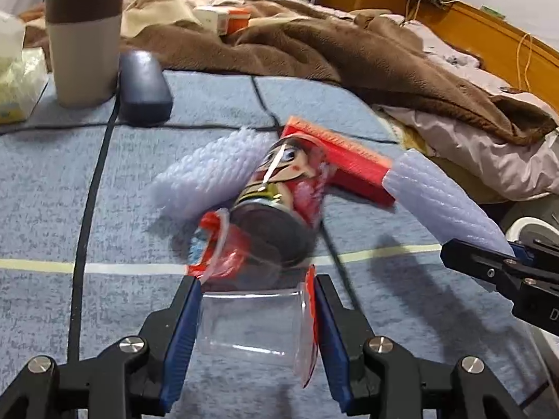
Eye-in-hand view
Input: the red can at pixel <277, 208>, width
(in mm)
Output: 46 millimeters
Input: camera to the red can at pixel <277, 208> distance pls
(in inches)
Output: 6.5 inches
